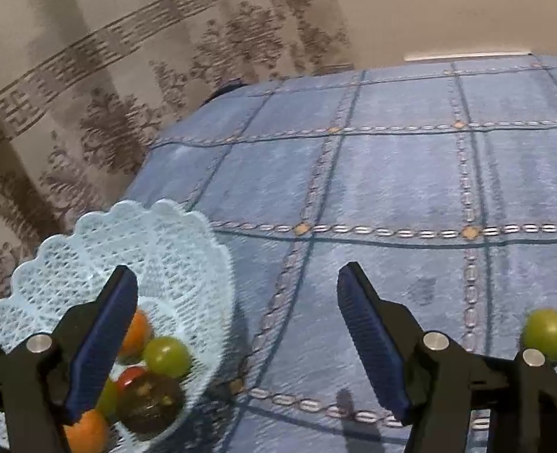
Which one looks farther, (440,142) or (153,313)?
(440,142)

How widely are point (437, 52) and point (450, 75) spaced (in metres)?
0.692

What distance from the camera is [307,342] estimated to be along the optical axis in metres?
0.214

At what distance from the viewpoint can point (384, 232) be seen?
0.254 meters

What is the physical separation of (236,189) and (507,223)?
9.35 inches

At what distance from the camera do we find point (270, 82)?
1.703ft

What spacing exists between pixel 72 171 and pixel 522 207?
42.4 cm

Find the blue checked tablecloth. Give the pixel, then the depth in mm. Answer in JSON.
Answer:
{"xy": [417, 164], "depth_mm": 288}

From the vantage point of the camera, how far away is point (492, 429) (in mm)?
69

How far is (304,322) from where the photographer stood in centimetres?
22.4

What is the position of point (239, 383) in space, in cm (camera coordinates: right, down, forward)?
(-2.2, 9.6, 20.5)

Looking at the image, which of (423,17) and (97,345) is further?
(423,17)

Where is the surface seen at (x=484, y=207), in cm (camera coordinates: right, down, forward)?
(15.3, -0.9, 23.7)

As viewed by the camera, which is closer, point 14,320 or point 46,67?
point 14,320

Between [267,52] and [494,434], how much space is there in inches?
28.18

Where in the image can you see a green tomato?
(547,332)

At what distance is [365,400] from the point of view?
0.179 m

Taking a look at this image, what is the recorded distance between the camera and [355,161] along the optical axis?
0.313m

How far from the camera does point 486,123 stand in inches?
11.64
